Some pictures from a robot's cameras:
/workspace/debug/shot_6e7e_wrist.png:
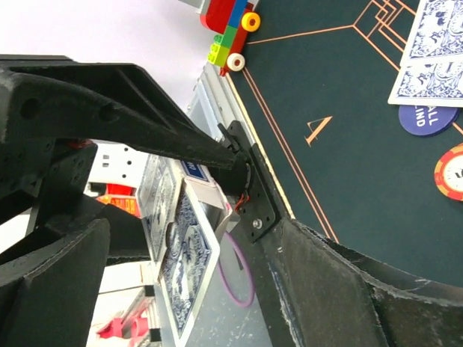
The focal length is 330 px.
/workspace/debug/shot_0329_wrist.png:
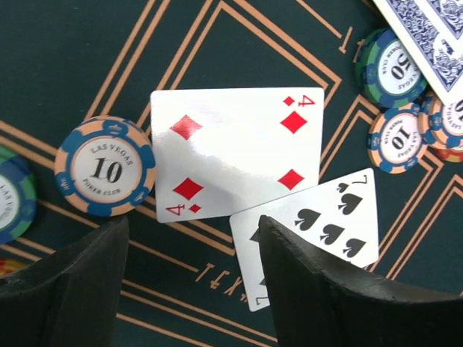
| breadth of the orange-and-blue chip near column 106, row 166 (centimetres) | 3.8 |
